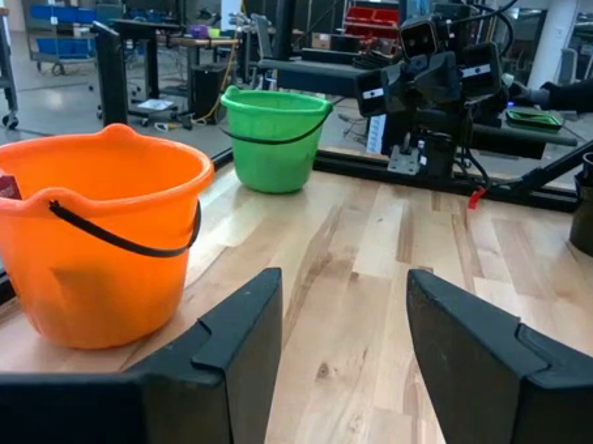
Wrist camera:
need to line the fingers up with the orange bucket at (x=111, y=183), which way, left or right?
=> left
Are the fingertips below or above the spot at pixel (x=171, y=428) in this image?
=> above
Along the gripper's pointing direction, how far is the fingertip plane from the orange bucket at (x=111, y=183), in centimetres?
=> 27.3
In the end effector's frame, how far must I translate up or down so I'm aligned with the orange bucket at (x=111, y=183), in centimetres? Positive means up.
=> -5.0
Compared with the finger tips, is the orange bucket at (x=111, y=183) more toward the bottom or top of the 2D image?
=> top
